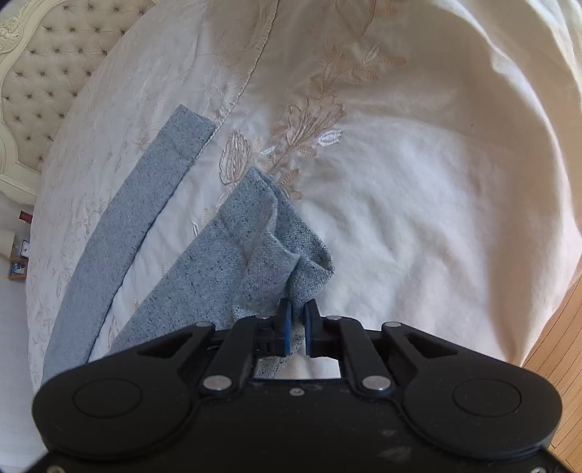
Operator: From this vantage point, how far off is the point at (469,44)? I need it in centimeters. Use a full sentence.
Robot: Seen from the camera, the point at (469,44) lies at a depth of 9.7 cm.
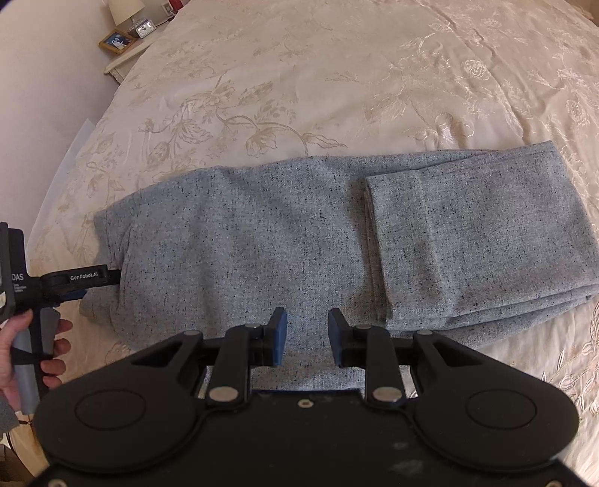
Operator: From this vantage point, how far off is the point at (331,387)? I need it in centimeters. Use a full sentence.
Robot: Seen from the camera, the point at (331,387) lies at a depth of 19.5 cm.
